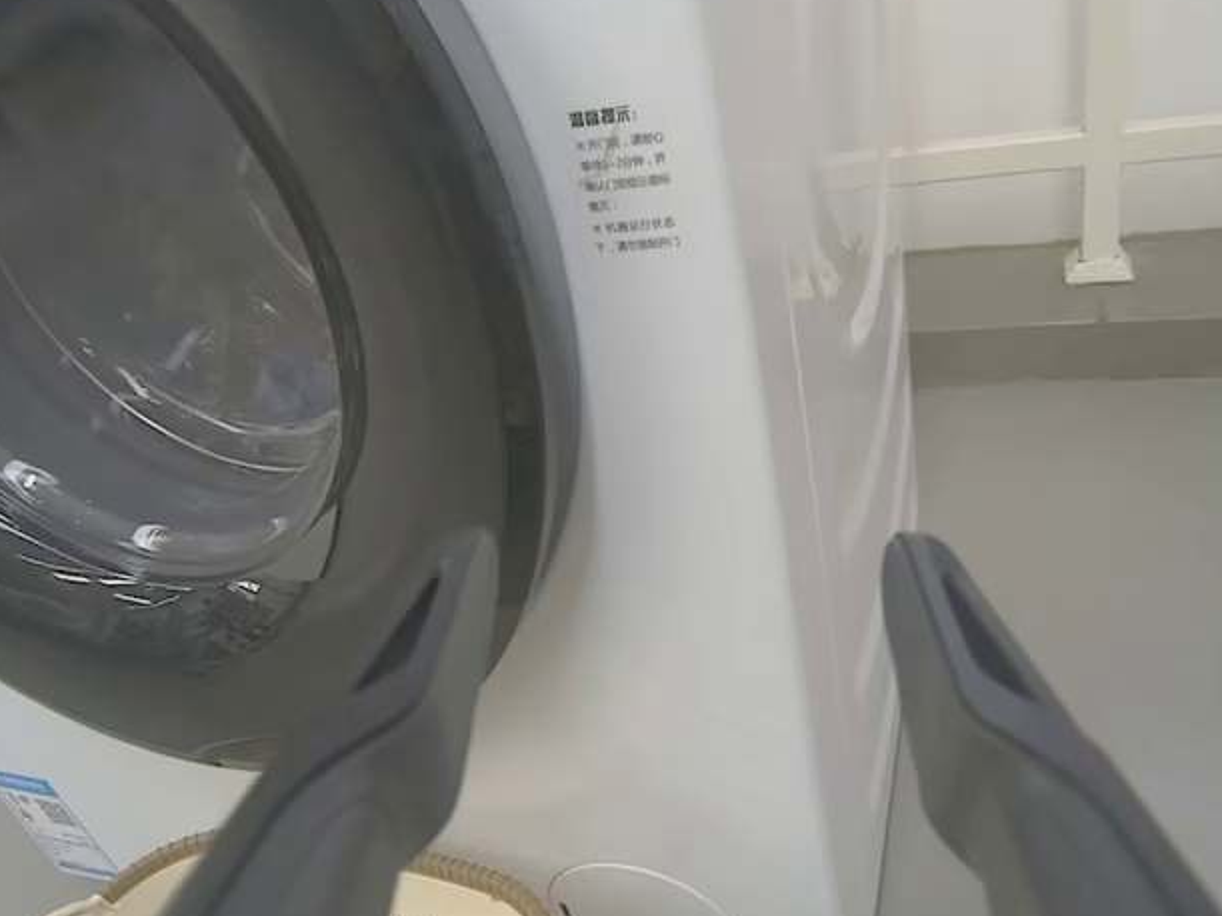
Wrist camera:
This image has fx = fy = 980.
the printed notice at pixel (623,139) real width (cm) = 3.2
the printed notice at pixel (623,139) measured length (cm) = 4.8
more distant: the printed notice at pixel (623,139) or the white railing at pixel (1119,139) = white railing
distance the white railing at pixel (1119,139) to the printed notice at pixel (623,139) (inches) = 41.6
